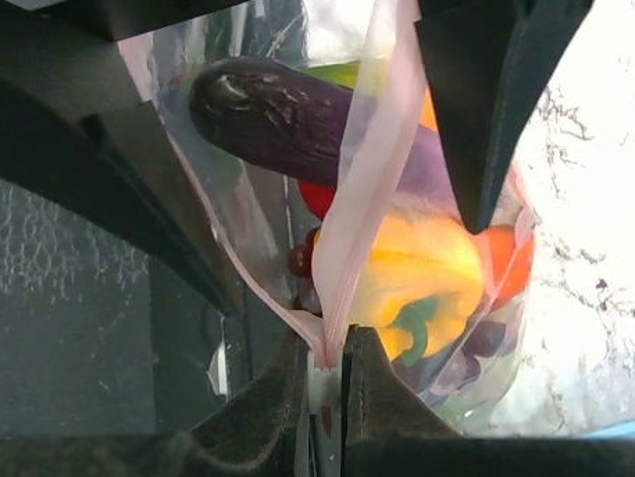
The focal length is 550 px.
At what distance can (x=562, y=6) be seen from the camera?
9.9cm

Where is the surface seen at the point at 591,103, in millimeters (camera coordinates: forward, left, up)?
(441, -228, 113)

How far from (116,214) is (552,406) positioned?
37.2cm

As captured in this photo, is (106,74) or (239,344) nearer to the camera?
(106,74)

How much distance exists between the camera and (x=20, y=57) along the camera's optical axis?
0.077 m

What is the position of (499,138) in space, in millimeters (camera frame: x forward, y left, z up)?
(127, -43, 24)

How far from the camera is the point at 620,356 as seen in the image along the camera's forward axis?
1.260 feet

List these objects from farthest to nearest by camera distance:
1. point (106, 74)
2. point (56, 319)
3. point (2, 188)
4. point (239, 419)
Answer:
point (2, 188) > point (56, 319) > point (106, 74) > point (239, 419)

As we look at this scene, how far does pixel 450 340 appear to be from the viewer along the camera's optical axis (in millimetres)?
250

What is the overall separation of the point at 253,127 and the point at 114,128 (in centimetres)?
11.2

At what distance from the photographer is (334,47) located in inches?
19.88

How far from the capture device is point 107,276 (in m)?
0.488

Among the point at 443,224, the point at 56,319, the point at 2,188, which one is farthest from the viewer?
the point at 2,188

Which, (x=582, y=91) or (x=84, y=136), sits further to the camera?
(x=582, y=91)

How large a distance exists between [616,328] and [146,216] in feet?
1.270

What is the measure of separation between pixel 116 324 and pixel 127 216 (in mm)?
396

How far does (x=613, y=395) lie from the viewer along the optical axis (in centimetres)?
37.8

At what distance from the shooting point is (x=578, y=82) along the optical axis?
0.448 metres

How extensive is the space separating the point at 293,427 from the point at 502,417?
355 millimetres

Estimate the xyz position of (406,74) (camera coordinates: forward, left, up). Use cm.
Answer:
(16.1, -2.6, 4.8)

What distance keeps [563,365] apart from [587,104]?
216mm

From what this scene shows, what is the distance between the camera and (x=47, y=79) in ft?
0.269

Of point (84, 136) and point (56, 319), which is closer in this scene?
point (84, 136)
